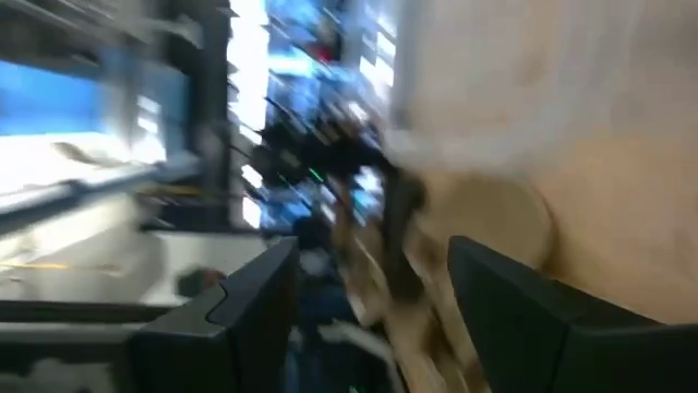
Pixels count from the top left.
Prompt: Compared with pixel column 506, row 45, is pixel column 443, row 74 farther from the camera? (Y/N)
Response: Y

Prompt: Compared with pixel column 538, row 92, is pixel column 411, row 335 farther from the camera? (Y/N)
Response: Y

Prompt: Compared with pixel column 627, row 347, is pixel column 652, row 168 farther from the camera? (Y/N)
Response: Y

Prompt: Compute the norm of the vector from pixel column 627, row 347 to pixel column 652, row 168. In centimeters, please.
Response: 21.3cm

